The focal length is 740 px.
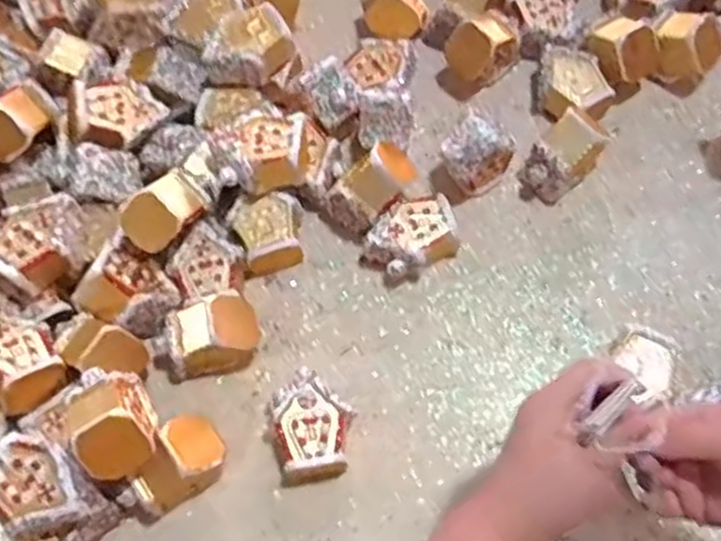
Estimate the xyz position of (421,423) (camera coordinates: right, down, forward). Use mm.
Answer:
(53, 133, 648)

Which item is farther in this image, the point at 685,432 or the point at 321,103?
the point at 321,103

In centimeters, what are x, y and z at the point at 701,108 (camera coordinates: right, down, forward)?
(35.5, -16.8, 74.4)

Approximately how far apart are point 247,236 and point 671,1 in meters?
0.502

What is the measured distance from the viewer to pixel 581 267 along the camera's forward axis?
26.99 inches

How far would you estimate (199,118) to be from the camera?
721 mm

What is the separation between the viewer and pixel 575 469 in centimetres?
41.6

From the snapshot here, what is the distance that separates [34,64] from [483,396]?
1.727 ft

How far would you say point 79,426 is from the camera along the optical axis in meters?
0.535

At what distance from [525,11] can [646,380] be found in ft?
1.319

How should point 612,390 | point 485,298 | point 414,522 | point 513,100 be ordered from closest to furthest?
1. point 612,390
2. point 414,522
3. point 485,298
4. point 513,100

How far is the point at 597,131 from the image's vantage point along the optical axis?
67.3 centimetres

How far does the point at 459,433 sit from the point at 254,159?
0.296m

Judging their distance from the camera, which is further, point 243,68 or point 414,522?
point 243,68

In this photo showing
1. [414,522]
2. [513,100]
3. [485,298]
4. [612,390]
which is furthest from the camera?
[513,100]

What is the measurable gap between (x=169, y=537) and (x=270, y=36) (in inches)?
17.65

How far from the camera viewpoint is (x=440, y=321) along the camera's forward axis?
2.221 feet

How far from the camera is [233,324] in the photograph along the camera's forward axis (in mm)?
627

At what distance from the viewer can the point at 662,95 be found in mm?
750

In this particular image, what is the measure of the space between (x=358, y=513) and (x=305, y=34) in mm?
553

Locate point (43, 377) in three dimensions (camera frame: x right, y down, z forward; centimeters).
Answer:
(-24.8, 8.4, 60.7)

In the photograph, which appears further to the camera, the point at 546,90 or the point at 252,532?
the point at 546,90

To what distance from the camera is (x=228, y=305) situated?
63.4 centimetres
